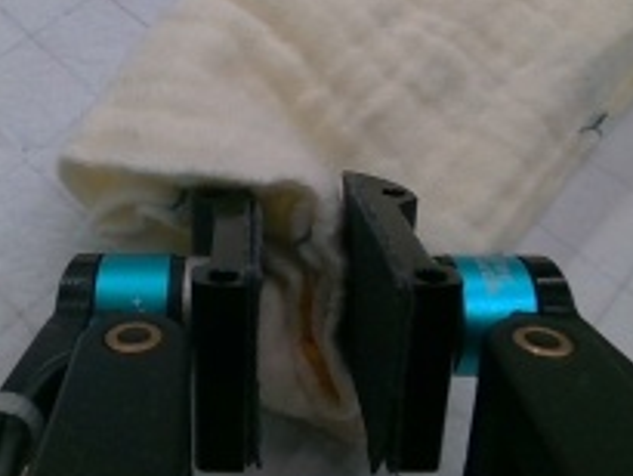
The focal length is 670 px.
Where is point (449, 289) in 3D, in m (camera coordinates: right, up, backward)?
(0.014, -0.005, -0.075)

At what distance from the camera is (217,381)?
0.076 meters

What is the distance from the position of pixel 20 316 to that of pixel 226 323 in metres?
0.051

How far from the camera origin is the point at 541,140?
12.2 cm

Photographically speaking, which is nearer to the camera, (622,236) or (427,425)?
(427,425)

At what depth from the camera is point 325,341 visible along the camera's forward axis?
0.095 m

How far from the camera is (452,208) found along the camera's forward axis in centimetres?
10.7

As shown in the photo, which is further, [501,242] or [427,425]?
[501,242]

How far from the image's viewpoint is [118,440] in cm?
5.4

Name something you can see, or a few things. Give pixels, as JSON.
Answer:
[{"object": "cloth", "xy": [440, 29]}]

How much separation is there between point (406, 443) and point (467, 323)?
0.051 ft

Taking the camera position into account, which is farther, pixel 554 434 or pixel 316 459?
pixel 316 459

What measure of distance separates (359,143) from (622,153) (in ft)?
0.209

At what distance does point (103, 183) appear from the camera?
0.097m

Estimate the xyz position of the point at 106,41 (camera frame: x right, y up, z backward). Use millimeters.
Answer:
(-44, 42, -135)

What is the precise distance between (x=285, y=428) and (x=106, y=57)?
0.277 feet

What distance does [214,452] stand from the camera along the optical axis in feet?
0.258

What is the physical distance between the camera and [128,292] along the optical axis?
7.8cm
